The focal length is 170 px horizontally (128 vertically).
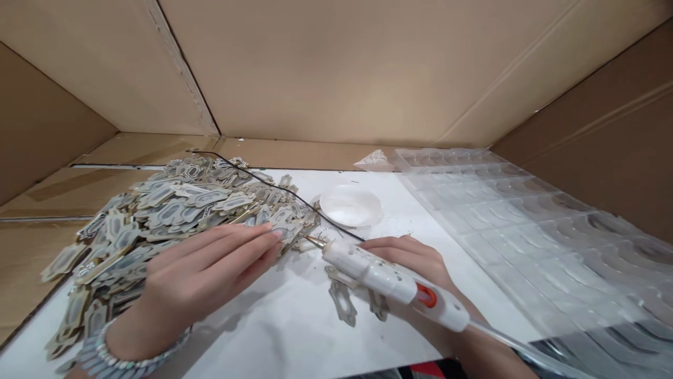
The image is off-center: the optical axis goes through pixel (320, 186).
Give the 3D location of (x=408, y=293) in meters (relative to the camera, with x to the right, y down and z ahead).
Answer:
(0.063, 0.101, 0.118)

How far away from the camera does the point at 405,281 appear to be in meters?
0.123

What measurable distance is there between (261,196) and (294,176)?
0.113 metres

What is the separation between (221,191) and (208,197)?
19 mm

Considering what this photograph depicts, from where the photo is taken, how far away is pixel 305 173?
1.359 ft

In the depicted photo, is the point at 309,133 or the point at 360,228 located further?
the point at 309,133

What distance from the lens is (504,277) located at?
0.894ft

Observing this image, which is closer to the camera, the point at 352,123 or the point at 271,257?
the point at 271,257

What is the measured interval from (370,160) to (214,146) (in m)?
0.424

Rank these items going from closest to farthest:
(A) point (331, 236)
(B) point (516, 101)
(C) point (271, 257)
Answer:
(C) point (271, 257)
(A) point (331, 236)
(B) point (516, 101)

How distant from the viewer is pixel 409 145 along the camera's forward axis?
57.3 centimetres

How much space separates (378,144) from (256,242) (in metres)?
0.556

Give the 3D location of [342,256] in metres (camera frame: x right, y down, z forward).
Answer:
(0.017, 0.073, 0.132)

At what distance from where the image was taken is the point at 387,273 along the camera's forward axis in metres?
0.124

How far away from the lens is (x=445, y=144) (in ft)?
1.926

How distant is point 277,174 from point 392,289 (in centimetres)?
34.5

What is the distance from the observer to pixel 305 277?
238 millimetres

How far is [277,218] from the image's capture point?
25.2 centimetres

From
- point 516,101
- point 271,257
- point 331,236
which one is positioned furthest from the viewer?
point 516,101

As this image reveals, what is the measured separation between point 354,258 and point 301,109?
48.6cm

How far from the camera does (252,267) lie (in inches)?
5.85

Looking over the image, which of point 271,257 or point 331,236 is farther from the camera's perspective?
point 331,236

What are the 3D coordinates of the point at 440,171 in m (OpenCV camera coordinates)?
(0.324, -0.057, 0.449)
